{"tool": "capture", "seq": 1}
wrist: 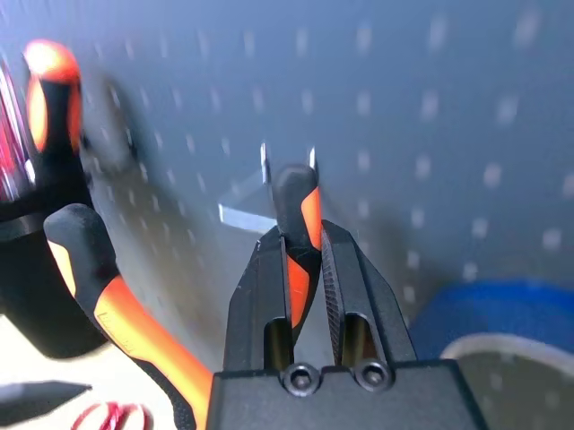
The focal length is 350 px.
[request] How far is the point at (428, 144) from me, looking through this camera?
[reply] It's 9.3 cm away.
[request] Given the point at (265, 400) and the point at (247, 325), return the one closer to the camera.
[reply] That would be the point at (265, 400).
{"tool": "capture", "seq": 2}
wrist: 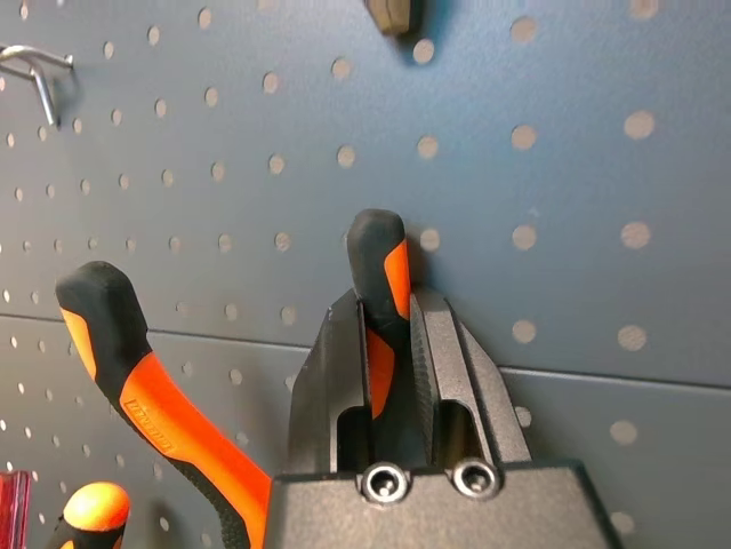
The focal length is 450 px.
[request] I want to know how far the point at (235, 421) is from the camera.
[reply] It's roughly 16.5 cm from the lens.
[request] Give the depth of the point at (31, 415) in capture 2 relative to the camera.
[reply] About 22.5 cm from the camera.
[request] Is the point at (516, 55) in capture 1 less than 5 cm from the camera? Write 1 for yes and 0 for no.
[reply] 0
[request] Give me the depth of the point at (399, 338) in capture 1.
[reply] 7.5 cm, roughly.
